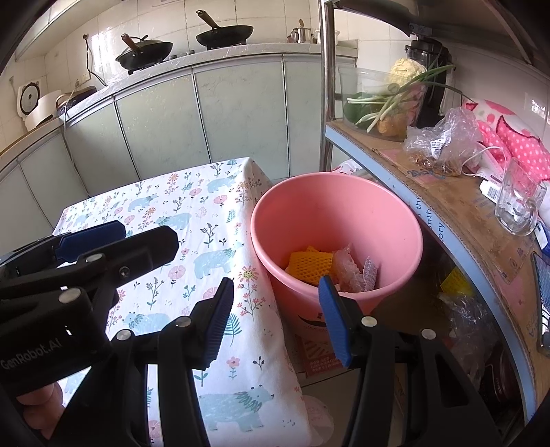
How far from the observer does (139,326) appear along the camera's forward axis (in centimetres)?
17.2

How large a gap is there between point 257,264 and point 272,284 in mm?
37

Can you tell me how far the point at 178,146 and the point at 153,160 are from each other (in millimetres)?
151

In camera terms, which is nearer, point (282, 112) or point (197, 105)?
point (197, 105)

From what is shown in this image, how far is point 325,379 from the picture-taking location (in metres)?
0.317

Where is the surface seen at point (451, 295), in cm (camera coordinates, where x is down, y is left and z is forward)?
(16.8, -42.8, 36.4)

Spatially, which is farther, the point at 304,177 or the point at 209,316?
the point at 304,177

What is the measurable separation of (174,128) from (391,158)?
2.917 ft

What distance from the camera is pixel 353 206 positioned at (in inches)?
13.61

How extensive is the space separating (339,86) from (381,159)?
0.924 feet

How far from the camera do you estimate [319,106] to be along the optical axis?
35.63 inches

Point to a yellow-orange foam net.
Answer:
(309, 265)

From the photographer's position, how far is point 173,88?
2.265ft

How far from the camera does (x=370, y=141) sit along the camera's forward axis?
387 millimetres

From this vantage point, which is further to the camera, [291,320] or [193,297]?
[291,320]

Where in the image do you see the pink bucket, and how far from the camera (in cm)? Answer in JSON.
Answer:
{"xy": [409, 220], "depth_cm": 25.1}

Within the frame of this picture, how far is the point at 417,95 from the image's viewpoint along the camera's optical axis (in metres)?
0.307

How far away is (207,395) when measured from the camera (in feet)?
0.408

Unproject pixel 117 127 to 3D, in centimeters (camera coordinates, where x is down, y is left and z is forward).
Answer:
(-46.9, 74.3, 70.3)
